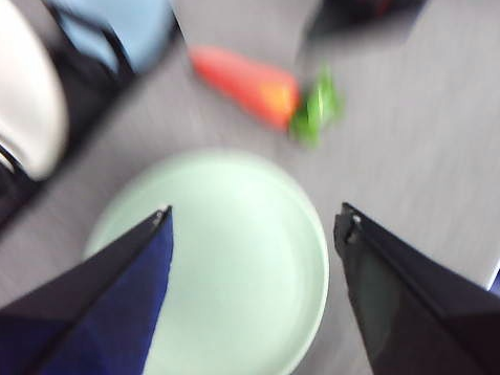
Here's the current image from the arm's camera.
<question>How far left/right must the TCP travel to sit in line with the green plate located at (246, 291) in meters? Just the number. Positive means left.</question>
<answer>0.008</answer>
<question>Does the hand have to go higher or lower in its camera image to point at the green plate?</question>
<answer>down</answer>
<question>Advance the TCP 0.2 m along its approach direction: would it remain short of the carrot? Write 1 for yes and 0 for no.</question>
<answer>1</answer>
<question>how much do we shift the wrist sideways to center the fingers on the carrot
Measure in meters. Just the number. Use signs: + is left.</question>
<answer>-0.007</answer>
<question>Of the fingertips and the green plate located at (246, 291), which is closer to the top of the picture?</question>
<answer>the fingertips</answer>
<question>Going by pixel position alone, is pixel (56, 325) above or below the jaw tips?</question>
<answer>below</answer>
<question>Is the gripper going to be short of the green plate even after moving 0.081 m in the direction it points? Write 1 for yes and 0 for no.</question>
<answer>1</answer>
